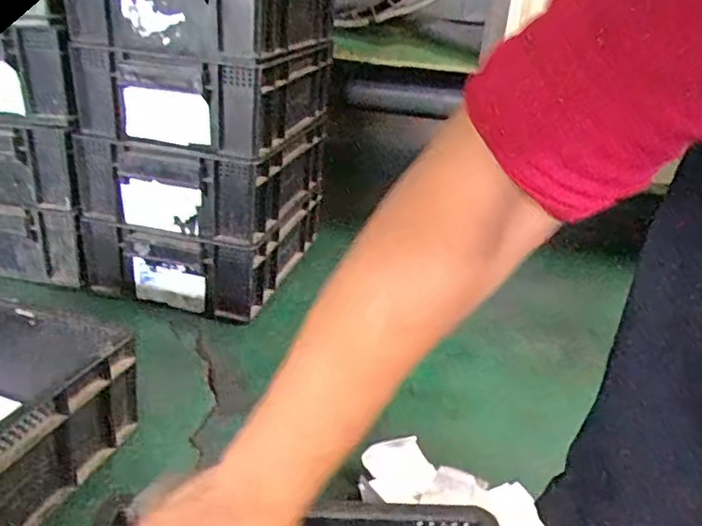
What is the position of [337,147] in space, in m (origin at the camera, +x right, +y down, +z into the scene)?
(-0.023, -0.196, 1.029)

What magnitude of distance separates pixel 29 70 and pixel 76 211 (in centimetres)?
17.4

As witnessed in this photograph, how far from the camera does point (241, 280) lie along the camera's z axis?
80.1 centimetres

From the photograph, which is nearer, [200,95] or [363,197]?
[200,95]

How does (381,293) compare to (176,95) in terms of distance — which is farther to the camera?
(176,95)

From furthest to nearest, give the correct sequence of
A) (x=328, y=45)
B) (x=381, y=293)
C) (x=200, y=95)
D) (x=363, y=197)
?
(x=363, y=197) > (x=328, y=45) > (x=200, y=95) > (x=381, y=293)

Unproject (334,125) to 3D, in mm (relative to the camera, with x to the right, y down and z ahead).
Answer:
(-27, -225, 997)

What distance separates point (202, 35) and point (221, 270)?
28.6 centimetres

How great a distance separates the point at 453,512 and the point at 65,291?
64.4 cm

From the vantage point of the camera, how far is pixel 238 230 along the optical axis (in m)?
0.754

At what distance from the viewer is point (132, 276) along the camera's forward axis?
2.638 ft

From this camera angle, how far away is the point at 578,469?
40.9cm

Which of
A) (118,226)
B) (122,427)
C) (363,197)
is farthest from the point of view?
(363,197)

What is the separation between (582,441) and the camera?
414mm

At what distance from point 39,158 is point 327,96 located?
0.415m

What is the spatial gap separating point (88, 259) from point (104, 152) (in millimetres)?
157

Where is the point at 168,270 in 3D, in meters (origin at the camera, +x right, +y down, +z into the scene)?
(-0.236, 0.009, 0.789)

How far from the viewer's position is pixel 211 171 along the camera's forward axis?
71.2 cm

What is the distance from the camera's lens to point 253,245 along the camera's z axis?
772mm

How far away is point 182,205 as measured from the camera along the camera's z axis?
29.46 inches

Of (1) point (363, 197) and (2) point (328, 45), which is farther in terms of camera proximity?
(1) point (363, 197)

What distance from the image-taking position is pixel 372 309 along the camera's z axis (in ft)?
0.924

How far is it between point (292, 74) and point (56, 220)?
355mm
